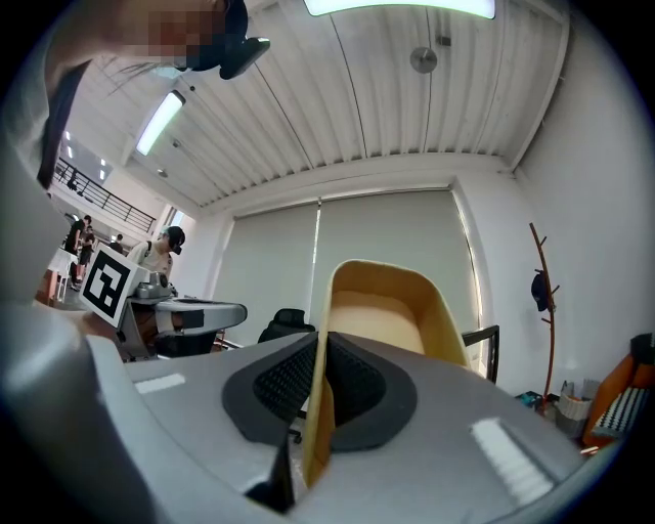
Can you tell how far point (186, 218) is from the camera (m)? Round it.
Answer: 3.18 m
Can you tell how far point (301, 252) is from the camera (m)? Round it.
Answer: 1.90 m
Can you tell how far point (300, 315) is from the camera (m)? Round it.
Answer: 1.36 m
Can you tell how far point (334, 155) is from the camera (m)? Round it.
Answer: 1.74 m
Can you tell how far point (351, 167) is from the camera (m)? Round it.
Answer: 1.78 m
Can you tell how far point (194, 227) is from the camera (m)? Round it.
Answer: 2.81 m
